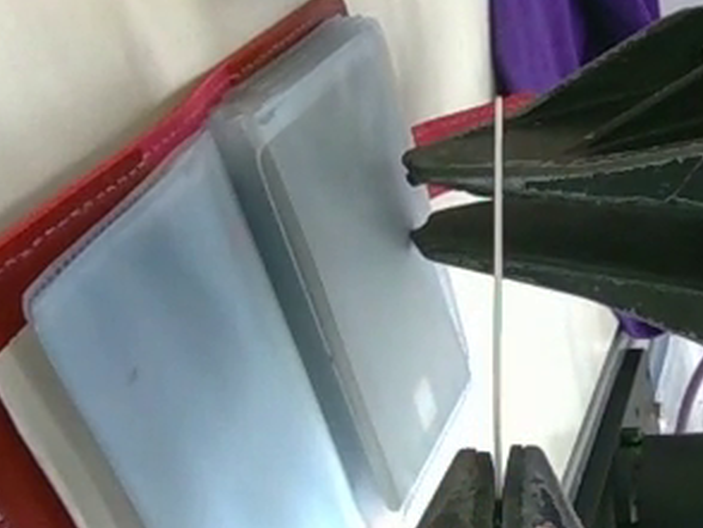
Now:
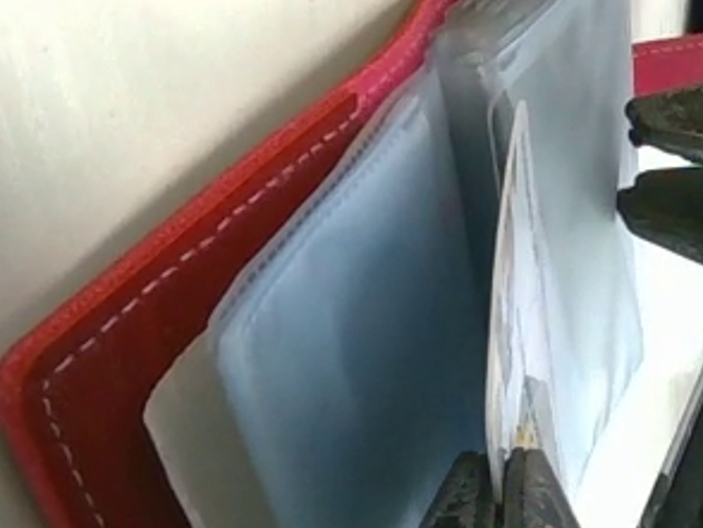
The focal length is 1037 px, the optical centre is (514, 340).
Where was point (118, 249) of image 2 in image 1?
out of view
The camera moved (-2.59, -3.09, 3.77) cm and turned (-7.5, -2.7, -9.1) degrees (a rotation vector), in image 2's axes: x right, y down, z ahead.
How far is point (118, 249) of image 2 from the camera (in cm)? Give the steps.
Match in image 1: out of view, so can't triangulate
Depth ≈ 10.1 cm
